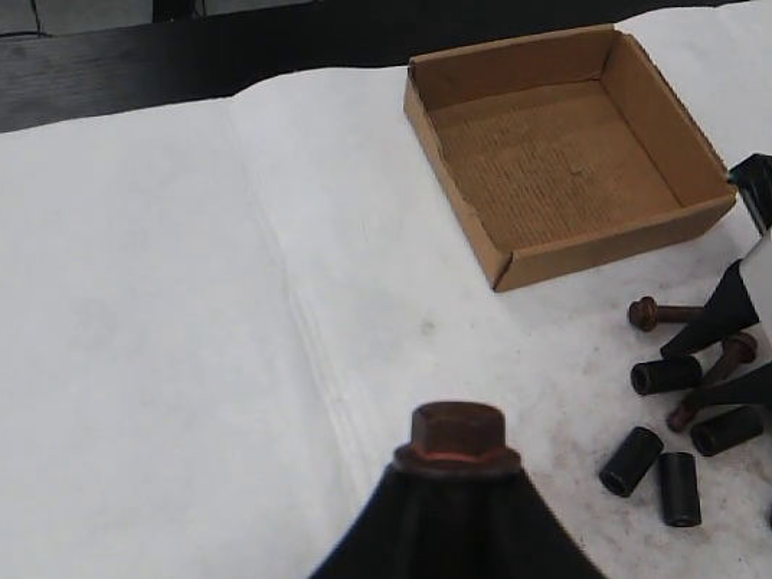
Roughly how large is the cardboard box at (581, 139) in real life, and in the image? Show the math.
True span: about 16.6 cm
Opposite edges: (440, 180), (685, 110)
Span in the image = sqrt((685 - 440)^2 + (180 - 110)^2) = 255 px
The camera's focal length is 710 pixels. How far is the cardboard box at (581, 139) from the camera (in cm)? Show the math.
Depth = focal length * true span / span in the image = 710 * 16.6 / 255 = 46.2 cm
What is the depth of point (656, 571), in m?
0.34
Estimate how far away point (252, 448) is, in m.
0.34
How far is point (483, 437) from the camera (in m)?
0.11
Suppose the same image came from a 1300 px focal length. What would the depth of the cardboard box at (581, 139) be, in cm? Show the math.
Depth = focal length * true span / span in the image = 1300 * 16.6 / 255 = 84.6 cm
